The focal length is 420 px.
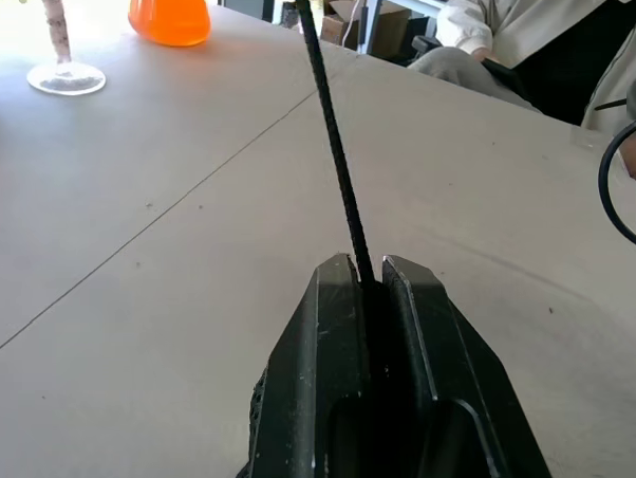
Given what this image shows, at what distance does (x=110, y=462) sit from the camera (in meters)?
0.17

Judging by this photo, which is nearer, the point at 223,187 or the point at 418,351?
the point at 418,351

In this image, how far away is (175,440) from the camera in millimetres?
183

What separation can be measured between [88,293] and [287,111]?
265 mm

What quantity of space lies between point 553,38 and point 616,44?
11.1 centimetres

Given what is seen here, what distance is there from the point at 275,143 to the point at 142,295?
18.9 centimetres

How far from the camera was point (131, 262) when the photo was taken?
0.25m

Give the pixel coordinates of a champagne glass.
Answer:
[61, 49]

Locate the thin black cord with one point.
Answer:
(335,143)

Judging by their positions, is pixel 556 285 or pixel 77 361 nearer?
pixel 77 361

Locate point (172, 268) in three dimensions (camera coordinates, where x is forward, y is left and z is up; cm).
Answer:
(25.1, 8.7, -1.7)

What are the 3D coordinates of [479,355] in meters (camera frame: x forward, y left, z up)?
(0.063, -0.025, -0.018)

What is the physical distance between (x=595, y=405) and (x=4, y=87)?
0.49 metres

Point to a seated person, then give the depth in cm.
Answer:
(545,31), 82.9 cm

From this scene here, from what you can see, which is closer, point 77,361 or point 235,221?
point 77,361

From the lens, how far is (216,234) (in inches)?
10.95

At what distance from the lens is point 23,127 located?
32.3 cm

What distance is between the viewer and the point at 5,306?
213 mm

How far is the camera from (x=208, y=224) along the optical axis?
283mm

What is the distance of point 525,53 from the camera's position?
0.84 metres
